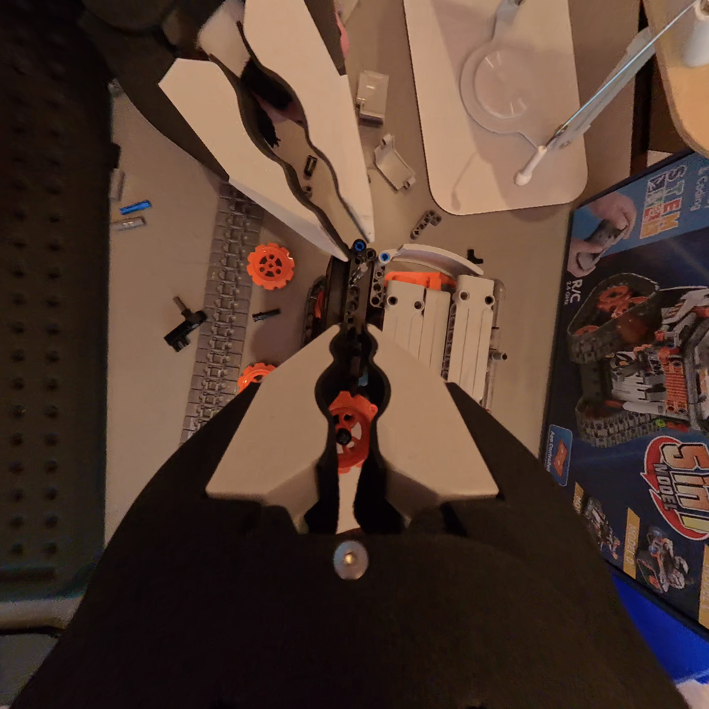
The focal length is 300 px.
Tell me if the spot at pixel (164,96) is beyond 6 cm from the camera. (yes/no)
yes
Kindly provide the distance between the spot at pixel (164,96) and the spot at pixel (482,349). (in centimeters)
Roughly 19 cm.
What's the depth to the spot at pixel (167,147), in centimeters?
The spot at pixel (167,147) sits about 26 cm away.
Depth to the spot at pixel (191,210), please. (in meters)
It's 0.26 m away.
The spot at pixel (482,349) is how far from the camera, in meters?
It's roughly 0.17 m from the lens.
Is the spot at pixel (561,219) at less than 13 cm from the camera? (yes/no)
no
